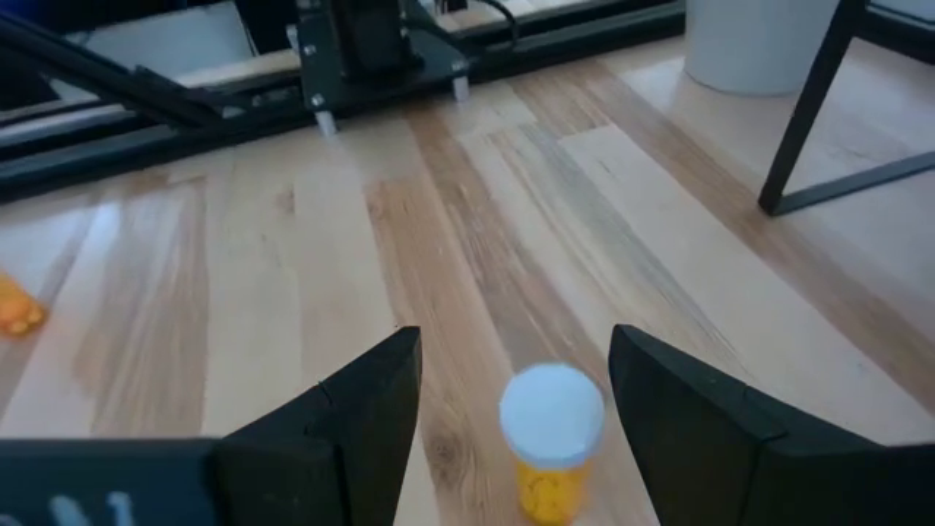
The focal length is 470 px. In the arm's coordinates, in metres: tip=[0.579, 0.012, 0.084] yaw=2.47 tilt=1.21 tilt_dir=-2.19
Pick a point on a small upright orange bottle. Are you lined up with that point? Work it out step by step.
Small upright orange bottle: pixel (551, 441)
Going straight down, the gripper lands at: (523, 395)
Gap right in the picture ≈ 0.006 m
Gap up in the picture ≈ -0.012 m
Picture right, in the arm's axes = (cos(yaw), sin(yaw)) = (cos(2.47), sin(2.47)) = (-0.783, 0.622)
Picture up, in the arm's axes = (-sin(yaw), cos(yaw)) = (-0.622, -0.783)
Move = gap right · picture right + gap up · picture up = 0.006 · (-0.783, 0.622) + (-0.012) · (-0.622, -0.783) = (0.003, 0.013) m
New position = tip + move = (0.579, 0.012) + (0.003, 0.013) = (0.582, 0.025) m
Length of the move = √(0.003² + 0.013²) = 0.013 m
Lined up (within 0.02 m)? 0.013 < 0.02, so yes
